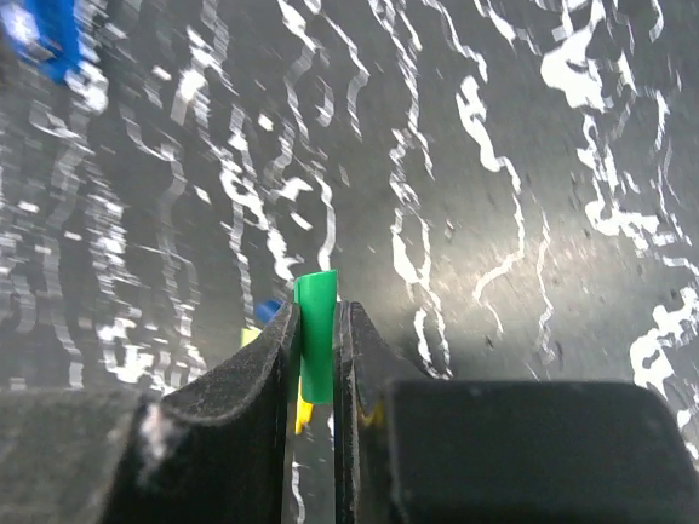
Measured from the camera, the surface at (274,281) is 274 millimetres away.
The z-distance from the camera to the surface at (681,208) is 223 millimetres.
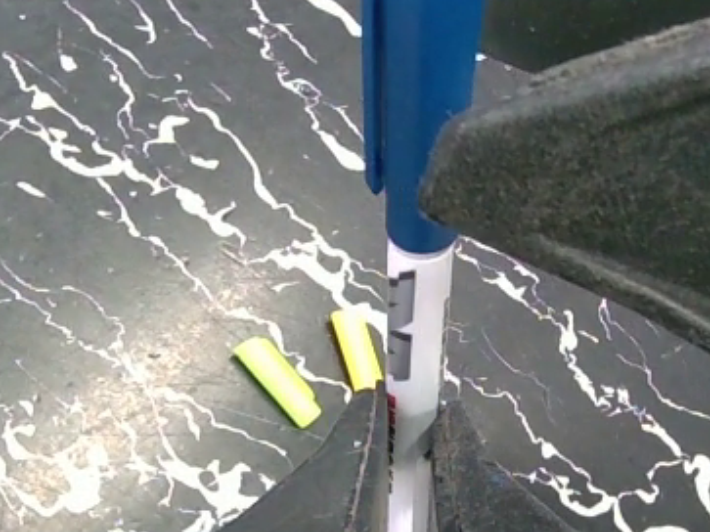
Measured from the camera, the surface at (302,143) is 357 millimetres away.
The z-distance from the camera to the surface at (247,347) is 309 millimetres.
